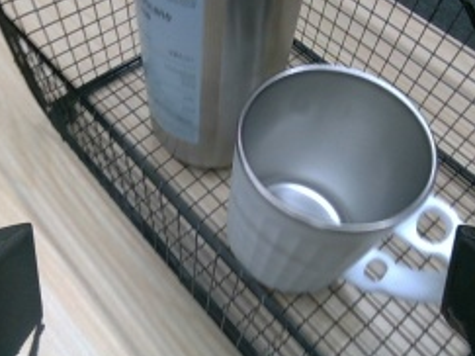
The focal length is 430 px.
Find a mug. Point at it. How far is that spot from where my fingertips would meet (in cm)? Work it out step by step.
Where the fingertips would meet: at (235, 241), depth ≈ 11.2 cm
Mug: at (333, 165), depth ≈ 25.0 cm
Ahead = object depth − fingertip depth = 25.0 − 11.2 = 13.8 cm
Right of the fingertips ≈ 6.9 cm
Down from the fingertips ≈ -3.5 cm
Straight-line distance = √(ahead² + right² + down²) = √(13.8² + 6.9² + (-3.5)²) = 15.8 cm
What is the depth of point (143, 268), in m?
0.271
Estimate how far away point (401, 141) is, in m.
0.201
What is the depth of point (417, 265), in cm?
27.4
